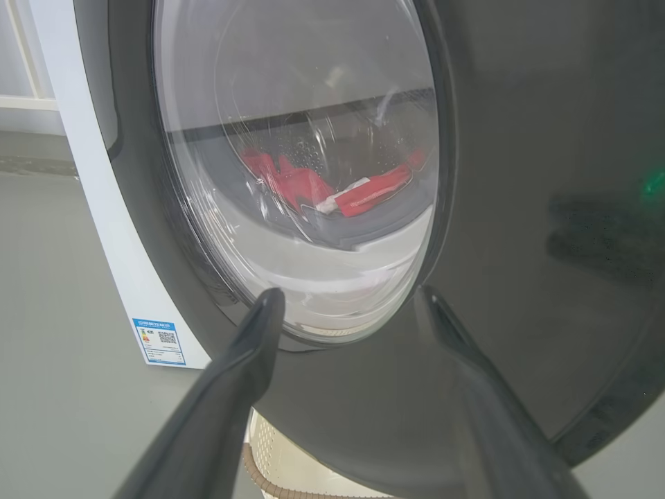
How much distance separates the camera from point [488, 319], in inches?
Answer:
6.0in
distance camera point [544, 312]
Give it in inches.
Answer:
5.3in
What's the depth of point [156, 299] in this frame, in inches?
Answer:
20.0in
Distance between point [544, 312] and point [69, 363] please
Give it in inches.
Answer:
28.4in
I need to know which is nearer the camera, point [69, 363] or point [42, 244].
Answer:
point [69, 363]
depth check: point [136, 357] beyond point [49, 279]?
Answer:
no
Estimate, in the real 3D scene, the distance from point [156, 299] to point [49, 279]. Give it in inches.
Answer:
16.2in
